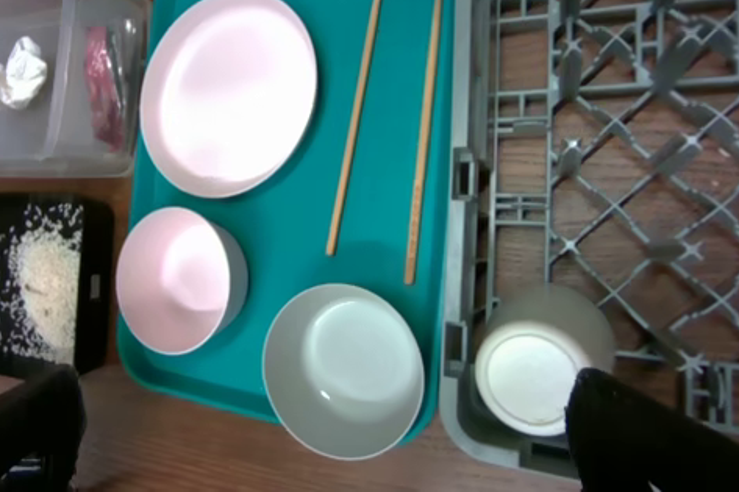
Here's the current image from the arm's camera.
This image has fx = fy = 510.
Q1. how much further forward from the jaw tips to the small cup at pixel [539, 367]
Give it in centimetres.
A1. 11.6 centimetres

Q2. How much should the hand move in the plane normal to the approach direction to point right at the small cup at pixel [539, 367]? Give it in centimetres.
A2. 10.2 centimetres right, then 9.7 centimetres down

